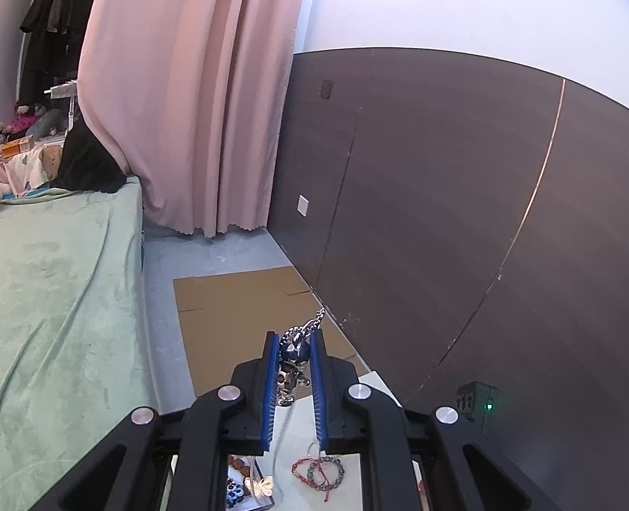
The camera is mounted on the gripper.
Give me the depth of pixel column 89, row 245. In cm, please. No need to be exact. about 72 cm
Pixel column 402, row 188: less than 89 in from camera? yes
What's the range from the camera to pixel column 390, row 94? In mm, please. about 896 mm
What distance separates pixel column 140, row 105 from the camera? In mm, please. about 1091 mm
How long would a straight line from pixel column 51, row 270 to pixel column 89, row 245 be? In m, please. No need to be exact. about 0.17 m
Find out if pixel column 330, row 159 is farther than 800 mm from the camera yes
